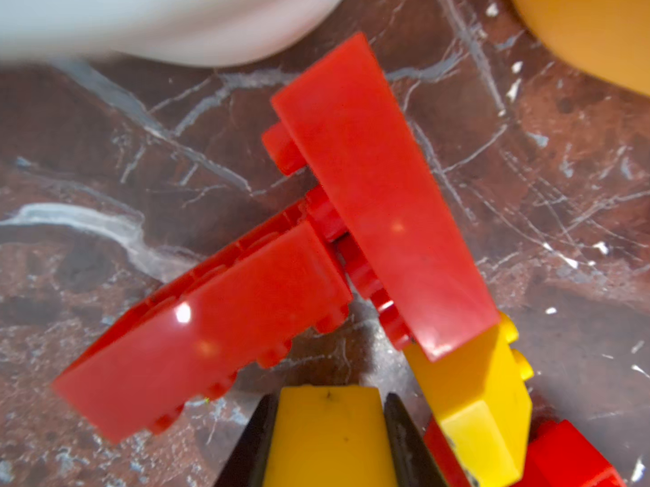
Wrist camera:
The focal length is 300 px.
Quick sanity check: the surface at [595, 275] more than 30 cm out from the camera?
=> nope
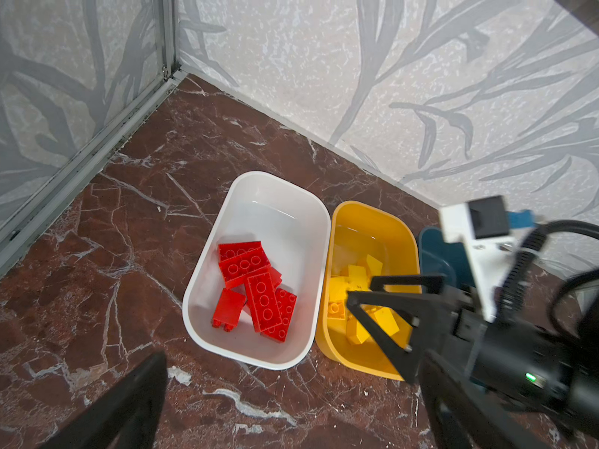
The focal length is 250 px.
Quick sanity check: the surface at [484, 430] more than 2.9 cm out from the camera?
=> yep
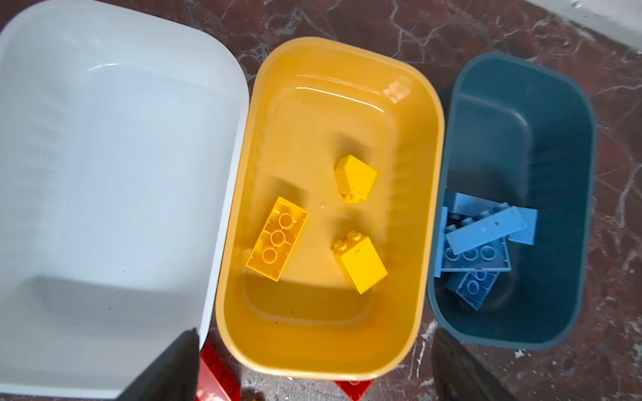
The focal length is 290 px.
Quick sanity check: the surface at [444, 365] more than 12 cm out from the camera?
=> nope
